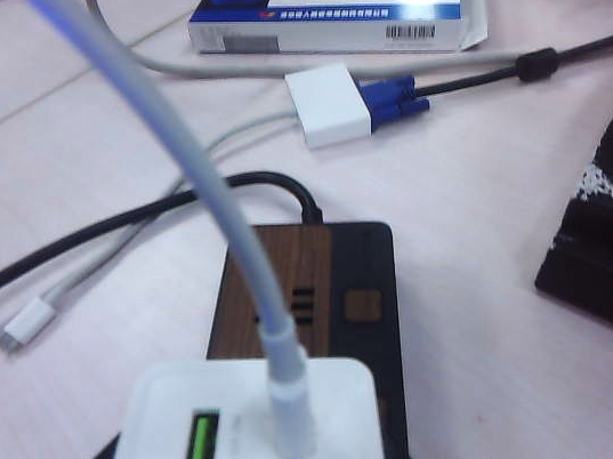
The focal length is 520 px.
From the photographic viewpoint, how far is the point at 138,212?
275 mm

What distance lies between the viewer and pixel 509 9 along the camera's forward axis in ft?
1.26

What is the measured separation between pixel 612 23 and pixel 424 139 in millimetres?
179

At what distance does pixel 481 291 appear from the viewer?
23.5 cm

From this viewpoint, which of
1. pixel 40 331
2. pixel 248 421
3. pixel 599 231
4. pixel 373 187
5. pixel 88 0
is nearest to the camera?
pixel 248 421

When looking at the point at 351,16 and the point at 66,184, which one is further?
the point at 351,16

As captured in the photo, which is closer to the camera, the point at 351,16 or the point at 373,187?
the point at 373,187

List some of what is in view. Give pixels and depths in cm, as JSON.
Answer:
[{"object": "yellowish port", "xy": [200, 447], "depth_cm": 8.5}, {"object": "charger", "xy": [249, 437], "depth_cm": 8.6}, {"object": "strip", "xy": [316, 302], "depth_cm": 20.2}]

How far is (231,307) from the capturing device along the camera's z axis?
206mm

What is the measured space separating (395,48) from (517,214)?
0.16 m

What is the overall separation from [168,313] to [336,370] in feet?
0.54

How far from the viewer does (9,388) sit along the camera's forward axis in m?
0.23

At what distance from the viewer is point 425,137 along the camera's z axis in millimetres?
305

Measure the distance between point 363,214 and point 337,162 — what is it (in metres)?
0.04

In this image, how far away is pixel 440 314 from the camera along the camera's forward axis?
22.9cm

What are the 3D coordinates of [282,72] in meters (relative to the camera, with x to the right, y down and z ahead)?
(-0.017, -0.109, 0.360)

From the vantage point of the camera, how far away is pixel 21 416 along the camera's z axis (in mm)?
217

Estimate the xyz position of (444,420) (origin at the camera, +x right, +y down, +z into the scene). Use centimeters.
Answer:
(5.3, 7.3, 19.9)
